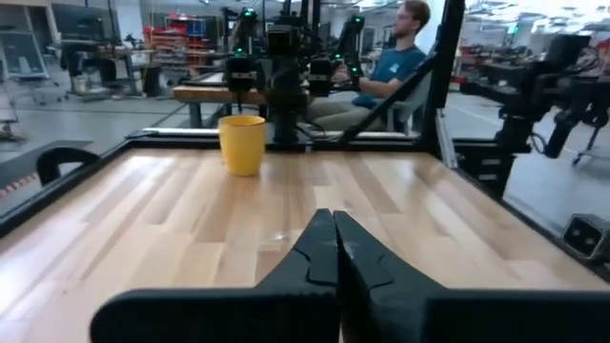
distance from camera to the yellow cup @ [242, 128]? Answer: 22.8 inches.
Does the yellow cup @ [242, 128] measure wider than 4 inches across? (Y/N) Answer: N.
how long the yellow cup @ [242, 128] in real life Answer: Best guess, 4.9 inches.
